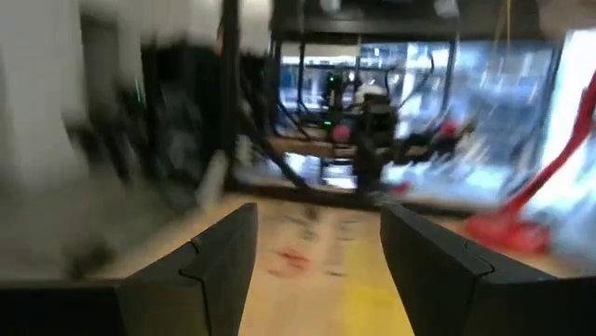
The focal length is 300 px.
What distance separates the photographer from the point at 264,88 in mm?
3076

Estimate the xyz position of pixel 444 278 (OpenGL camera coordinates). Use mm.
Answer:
(34, -26, -70)

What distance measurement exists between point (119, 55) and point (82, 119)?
0.63 m

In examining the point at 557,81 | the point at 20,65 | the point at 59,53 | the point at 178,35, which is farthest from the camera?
the point at 557,81

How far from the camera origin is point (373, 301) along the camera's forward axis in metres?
0.41

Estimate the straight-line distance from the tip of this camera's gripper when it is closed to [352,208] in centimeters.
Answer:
67.9

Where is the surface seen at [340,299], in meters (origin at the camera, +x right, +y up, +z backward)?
(0.059, -0.179, -0.413)

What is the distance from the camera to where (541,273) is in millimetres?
60

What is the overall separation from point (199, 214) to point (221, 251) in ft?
2.14

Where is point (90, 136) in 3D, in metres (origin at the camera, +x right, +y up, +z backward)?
(-1.689, 0.255, -2.463)

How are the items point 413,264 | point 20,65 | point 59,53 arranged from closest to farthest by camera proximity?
point 413,264 → point 20,65 → point 59,53

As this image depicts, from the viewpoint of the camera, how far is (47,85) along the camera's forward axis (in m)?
2.20

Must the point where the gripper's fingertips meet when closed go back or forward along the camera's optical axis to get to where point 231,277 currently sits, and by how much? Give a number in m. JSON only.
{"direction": "back", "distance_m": 0.034}

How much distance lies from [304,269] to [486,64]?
348.9cm

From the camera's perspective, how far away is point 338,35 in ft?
10.55

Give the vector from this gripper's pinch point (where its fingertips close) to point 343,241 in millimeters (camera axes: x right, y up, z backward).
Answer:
(78, -123, -478)

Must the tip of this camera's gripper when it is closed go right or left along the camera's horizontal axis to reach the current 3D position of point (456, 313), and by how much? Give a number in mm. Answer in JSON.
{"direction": "right", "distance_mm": 24}

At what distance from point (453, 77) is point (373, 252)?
325.8cm

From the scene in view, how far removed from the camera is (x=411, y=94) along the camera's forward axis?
10.832 feet

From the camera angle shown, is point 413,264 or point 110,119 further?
point 110,119

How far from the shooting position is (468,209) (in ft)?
2.42

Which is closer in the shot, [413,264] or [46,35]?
[413,264]

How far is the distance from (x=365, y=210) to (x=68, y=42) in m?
2.69

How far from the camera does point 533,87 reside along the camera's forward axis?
3006 mm

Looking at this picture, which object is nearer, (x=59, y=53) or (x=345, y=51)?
(x=59, y=53)

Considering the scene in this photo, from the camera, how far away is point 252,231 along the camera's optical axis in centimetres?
9.5

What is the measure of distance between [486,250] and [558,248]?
70.6cm
